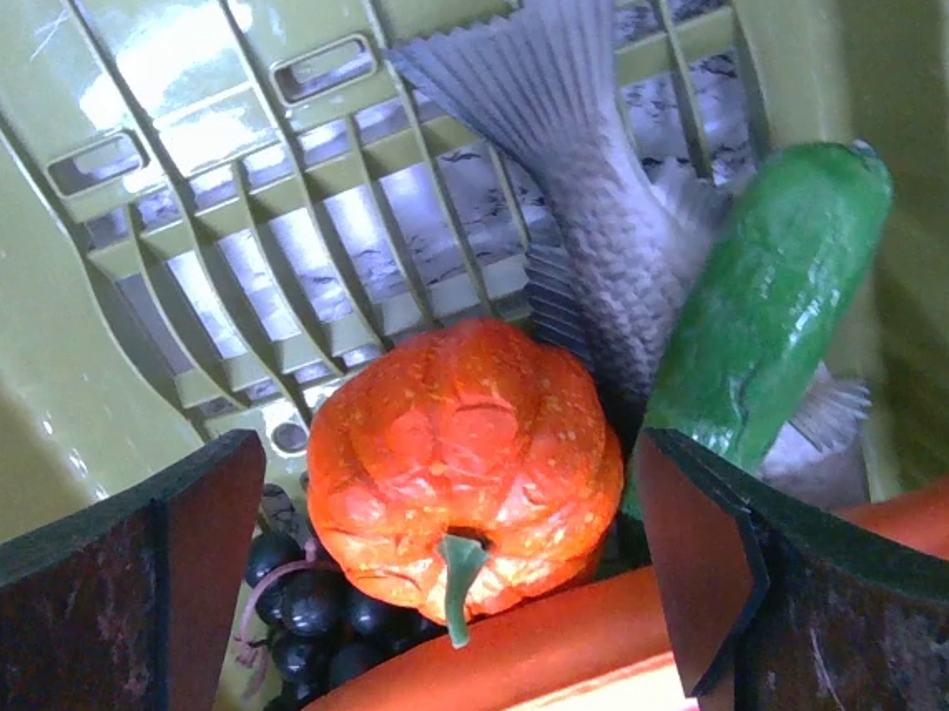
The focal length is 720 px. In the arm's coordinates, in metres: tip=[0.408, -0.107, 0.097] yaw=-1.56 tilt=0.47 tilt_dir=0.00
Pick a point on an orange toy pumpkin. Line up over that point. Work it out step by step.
Orange toy pumpkin: pixel (466, 470)
Spot straight below the gripper: (452, 423)
Gap right in the image ≈ 0.003 m
Gap up in the image ≈ -0.010 m
Image right, in the arm's axes = (cos(yaw), sin(yaw)) = (cos(-1.56), sin(-1.56)) = (0.011, -1.000)
Image up, in the arm's axes = (-sin(yaw), cos(yaw)) = (1.000, 0.011)
Move = gap right × image right + gap up × image up = 0.003 × (0.011, -1.000) + (-0.010) × (1.000, 0.011) = (-0.010, -0.003) m
New position = tip + move = (0.408, -0.107) + (-0.010, -0.003) = (0.398, -0.110) m
Distance to move = √((-0.010)² + (-0.003)²) = 0.010 m
Already lined up (within 0.02 m)? 0.010 < 0.02, so yes
